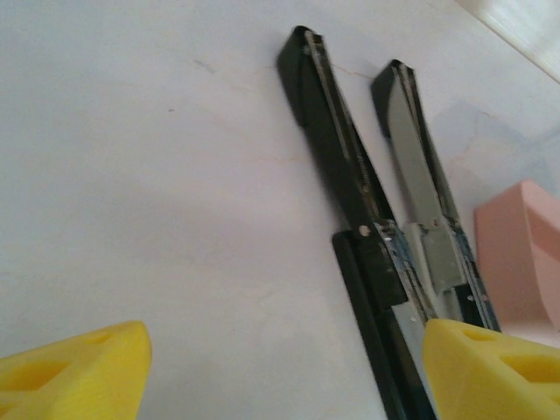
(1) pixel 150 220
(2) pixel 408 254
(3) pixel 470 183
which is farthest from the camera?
(3) pixel 470 183

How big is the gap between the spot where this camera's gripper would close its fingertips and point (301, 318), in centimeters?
7.9

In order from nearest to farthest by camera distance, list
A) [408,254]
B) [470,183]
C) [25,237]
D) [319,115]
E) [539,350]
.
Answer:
[539,350] → [25,237] → [408,254] → [319,115] → [470,183]

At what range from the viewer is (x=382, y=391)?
0.574ft

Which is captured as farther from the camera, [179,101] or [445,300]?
[445,300]

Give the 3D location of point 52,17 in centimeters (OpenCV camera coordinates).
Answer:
(-11.1, -9.3, 16.5)

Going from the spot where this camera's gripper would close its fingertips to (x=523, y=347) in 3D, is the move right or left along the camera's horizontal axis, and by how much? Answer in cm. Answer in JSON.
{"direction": "right", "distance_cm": 5.0}

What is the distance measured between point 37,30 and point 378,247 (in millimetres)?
195

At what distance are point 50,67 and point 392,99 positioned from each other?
0.731 feet

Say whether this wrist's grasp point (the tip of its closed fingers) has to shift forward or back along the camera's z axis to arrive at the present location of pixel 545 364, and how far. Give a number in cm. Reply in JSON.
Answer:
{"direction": "back", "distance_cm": 2.4}

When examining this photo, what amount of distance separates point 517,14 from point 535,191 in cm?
43.9

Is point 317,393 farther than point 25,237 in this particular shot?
Yes

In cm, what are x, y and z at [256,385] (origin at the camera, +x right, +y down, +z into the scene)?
(-1.0, 7.5, 14.6)

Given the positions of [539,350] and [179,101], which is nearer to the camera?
[539,350]

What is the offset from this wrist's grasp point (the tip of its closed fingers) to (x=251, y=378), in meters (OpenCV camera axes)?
(-0.014, 0.037, 0.053)

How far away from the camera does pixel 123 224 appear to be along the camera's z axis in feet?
0.47

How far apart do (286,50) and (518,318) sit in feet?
0.76

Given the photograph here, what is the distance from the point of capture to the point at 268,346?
0.16 m

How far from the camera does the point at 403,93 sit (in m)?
0.26

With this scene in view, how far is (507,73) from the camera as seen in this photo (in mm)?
506

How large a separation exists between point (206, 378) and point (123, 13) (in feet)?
0.63

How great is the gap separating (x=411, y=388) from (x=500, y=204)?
0.578ft

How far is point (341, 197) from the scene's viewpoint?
0.650 ft

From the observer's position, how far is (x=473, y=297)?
19.8cm

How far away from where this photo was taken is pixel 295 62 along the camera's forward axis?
21.9cm

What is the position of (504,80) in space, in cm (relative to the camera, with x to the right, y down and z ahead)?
(32.0, -18.5, 48.6)

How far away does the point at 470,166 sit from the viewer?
1.075 feet
